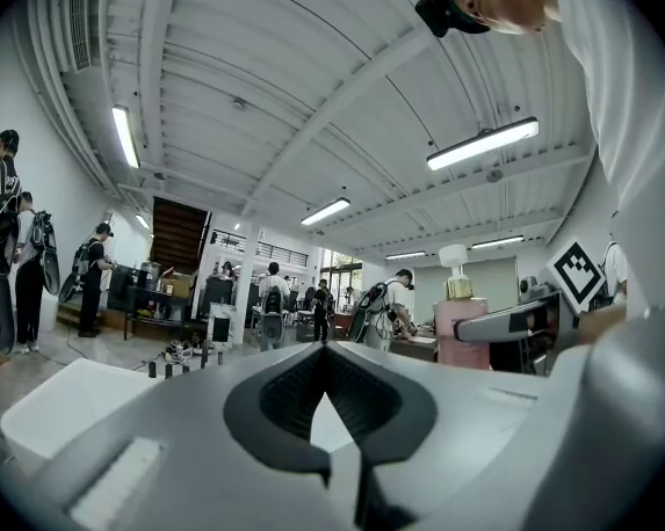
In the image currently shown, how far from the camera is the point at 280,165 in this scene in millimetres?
2022

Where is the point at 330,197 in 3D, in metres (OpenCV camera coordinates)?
(-0.040, -1.240, 3.065)

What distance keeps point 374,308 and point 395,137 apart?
2030mm

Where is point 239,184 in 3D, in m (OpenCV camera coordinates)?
(-1.661, -1.443, 2.743)

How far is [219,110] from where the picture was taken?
130.5 centimetres

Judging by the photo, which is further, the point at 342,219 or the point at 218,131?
the point at 342,219

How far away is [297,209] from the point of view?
3.568m

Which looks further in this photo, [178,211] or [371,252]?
[371,252]

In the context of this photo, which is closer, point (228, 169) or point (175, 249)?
point (228, 169)

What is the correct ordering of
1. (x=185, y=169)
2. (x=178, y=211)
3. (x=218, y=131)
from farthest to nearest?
1. (x=178, y=211)
2. (x=185, y=169)
3. (x=218, y=131)

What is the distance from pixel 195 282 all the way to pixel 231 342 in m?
1.665

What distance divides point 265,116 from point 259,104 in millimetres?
153

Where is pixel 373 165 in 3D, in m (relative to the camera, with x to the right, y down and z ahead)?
(0.560, -1.367, 2.161)

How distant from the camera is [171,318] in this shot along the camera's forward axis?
2.627m

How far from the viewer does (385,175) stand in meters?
2.343

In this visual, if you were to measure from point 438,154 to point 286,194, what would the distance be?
249.2 centimetres

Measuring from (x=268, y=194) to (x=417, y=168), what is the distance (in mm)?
2548

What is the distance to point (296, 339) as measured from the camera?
4.346 m

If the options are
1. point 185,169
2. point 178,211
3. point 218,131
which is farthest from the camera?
point 178,211

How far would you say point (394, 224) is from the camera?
3.899 meters

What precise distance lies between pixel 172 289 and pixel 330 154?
3486 millimetres

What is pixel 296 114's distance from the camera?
4.780 feet

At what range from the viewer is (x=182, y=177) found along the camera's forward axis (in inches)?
94.26
